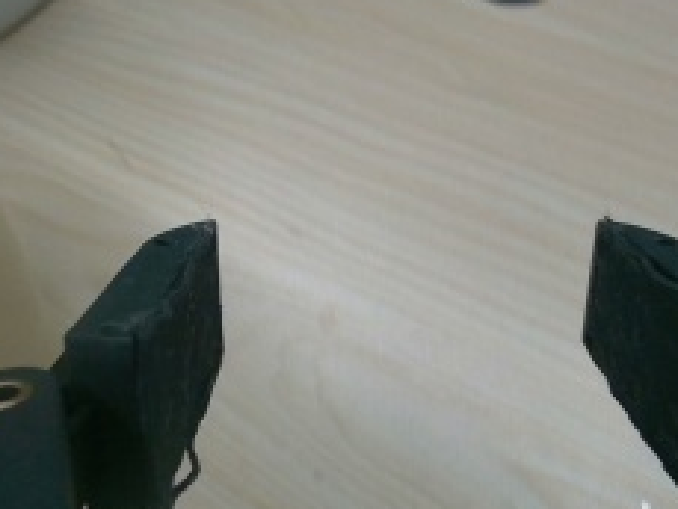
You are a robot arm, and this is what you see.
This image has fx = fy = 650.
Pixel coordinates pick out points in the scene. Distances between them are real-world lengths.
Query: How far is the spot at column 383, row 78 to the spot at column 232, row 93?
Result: 7.2 cm
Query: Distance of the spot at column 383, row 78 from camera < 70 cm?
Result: Yes
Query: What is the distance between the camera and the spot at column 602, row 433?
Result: 20.1 cm
